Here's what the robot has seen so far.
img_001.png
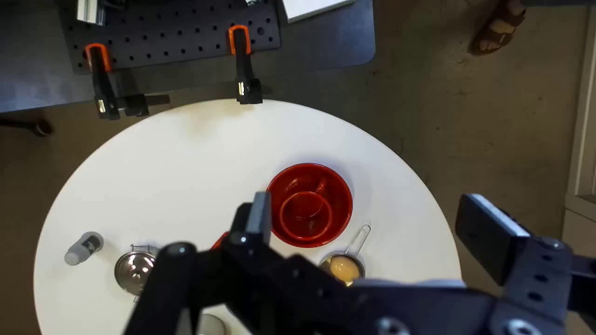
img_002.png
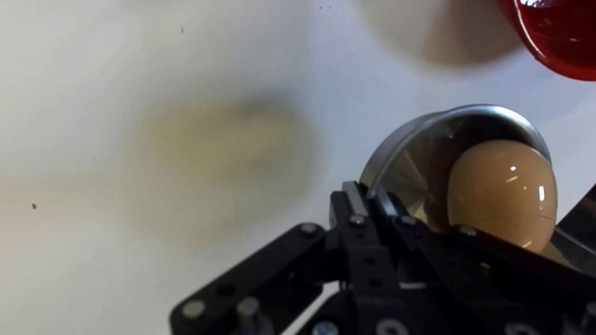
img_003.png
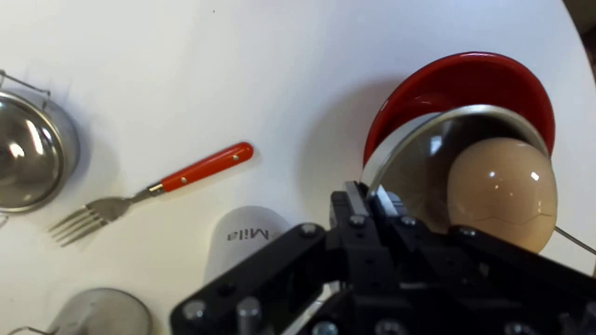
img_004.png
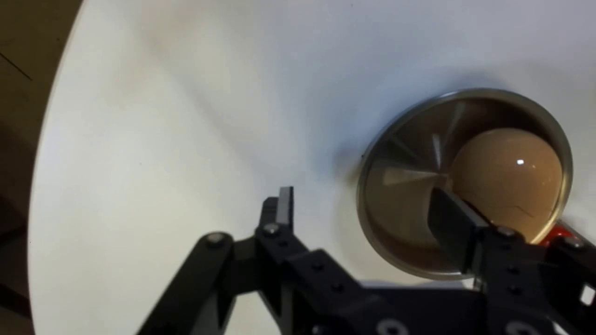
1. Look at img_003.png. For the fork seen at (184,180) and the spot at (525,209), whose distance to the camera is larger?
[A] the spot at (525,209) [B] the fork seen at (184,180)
[B] the fork seen at (184,180)
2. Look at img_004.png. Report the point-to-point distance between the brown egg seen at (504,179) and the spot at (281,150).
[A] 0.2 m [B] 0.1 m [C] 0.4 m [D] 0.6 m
[B] 0.1 m
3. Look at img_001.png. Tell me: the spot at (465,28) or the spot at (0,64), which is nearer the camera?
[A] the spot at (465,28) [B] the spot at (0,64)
[B] the spot at (0,64)
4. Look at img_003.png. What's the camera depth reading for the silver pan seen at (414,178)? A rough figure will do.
0.2 m
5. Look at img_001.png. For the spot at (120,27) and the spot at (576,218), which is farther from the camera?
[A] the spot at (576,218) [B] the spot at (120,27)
[A] the spot at (576,218)
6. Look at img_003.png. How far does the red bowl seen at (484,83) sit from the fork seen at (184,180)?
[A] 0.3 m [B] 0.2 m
[A] 0.3 m
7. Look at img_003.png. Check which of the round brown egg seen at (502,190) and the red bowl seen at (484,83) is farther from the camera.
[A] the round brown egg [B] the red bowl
[B] the red bowl
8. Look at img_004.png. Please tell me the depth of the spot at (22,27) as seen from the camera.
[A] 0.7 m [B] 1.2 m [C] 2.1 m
[A] 0.7 m
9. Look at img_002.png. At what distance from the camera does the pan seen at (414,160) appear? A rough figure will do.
0.2 m
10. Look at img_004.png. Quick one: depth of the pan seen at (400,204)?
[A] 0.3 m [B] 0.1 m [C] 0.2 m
[C] 0.2 m
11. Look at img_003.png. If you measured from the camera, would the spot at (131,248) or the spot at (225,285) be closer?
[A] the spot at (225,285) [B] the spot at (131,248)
[A] the spot at (225,285)
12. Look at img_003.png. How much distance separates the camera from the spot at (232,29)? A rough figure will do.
0.3 m
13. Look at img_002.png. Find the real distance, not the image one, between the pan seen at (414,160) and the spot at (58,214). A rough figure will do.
0.2 m
